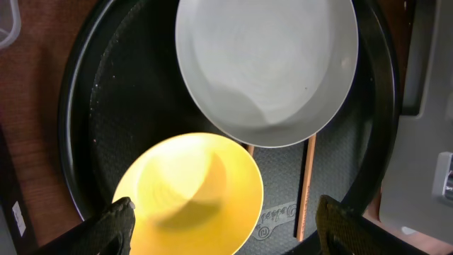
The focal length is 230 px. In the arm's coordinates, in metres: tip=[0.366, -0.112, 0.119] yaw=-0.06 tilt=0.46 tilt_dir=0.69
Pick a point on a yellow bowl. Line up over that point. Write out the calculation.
Yellow bowl: pixel (188, 191)
Where the gripper would land: (181, 149)
Offset right in the image ≈ 0.009 m
Offset up in the image ≈ -0.047 m
Image right, in the arm's axes = (cos(yaw), sin(yaw)) = (cos(-0.06), sin(-0.06)) = (0.998, -0.060)
Image up, in the arm's axes = (-sin(yaw), cos(yaw)) = (0.060, 0.998)
Move = offset right × image right + offset up × image up = 0.009 × (0.998, -0.060) + (-0.047) × (0.060, 0.998) = (0.006, -0.047) m
New position = tip + move = (0.366, -0.112) + (0.006, -0.047) = (0.372, -0.159) m
Length of the move = √(0.006² + (-0.047)²) = 0.047 m
Lined up before the move (within 0.02 m)? 0.047 ≥ 0.02, so no
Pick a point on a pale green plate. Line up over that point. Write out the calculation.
Pale green plate: pixel (265, 64)
Where the gripper would land: (181, 149)
Offset right in the image ≈ 0.088 m
Offset up in the image ≈ 0.077 m
Image right, in the arm's axes = (cos(yaw), sin(yaw)) = (cos(-0.06), sin(-0.06)) = (0.998, -0.060)
Image up, in the arm's axes = (-sin(yaw), cos(yaw)) = (0.060, 0.998)
Move = offset right × image right + offset up × image up = 0.088 × (0.998, -0.060) + 0.077 × (0.060, 0.998) = (0.092, 0.072) m
New position = tip + move = (0.366, -0.112) + (0.092, 0.072) = (0.458, -0.040) m
Length of the move = √(0.092² + 0.072²) = 0.117 m
Lined up before the move (within 0.02 m)? 0.117 ≥ 0.02, so no
